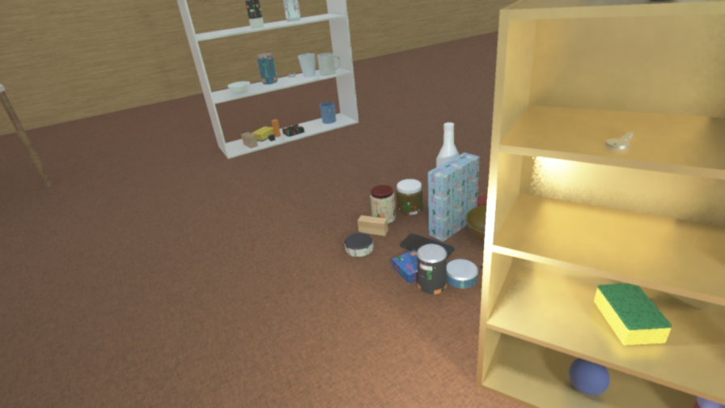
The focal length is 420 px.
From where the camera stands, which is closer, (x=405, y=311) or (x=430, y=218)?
(x=405, y=311)

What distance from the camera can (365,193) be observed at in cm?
155.6

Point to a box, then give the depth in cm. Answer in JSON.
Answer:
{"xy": [452, 194], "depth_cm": 120.1}

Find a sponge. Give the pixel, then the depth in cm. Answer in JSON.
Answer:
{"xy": [632, 314], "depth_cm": 66.4}

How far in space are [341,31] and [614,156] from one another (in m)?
1.84

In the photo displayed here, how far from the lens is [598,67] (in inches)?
24.29

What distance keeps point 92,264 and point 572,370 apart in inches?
53.88

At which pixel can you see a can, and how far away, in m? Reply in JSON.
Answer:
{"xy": [431, 269], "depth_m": 1.012}

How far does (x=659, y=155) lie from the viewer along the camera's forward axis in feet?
1.61

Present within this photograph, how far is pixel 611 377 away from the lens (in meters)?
0.80

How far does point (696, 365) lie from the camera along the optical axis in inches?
24.39

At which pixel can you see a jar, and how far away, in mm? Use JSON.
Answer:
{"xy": [383, 202], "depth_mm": 1315}

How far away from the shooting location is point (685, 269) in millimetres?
559

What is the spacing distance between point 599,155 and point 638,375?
35.8 centimetres

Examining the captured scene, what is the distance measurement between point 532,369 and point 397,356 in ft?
0.89

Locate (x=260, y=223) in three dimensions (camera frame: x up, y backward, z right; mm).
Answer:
(-66, -1445, -356)

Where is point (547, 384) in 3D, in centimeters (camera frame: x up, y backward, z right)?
(-34.6, -80.0, 35.6)

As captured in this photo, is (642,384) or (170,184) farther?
(170,184)

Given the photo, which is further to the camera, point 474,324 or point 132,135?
point 132,135

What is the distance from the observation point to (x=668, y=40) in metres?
0.56

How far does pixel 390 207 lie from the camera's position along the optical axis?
1.33 meters
